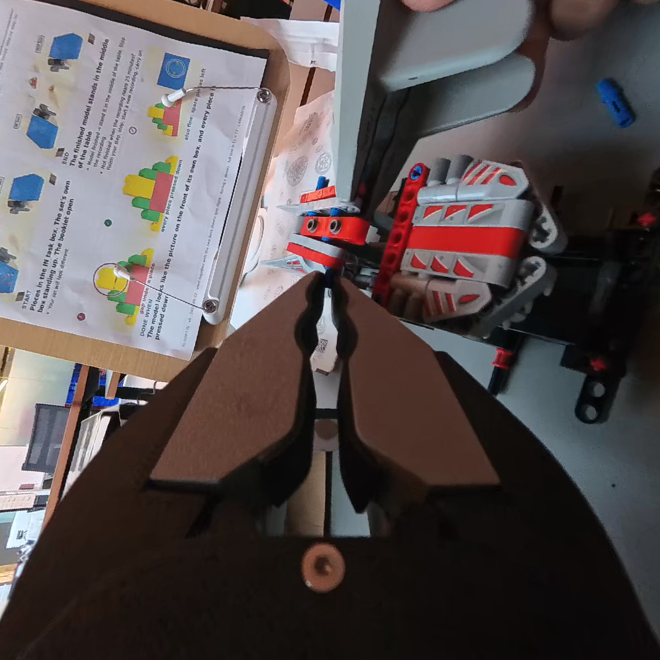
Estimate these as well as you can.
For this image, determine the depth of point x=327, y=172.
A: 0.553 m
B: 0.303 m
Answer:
B
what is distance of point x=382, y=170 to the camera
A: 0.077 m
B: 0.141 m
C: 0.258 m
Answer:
B
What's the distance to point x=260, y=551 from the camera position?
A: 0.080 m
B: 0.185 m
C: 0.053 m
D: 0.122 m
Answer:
C
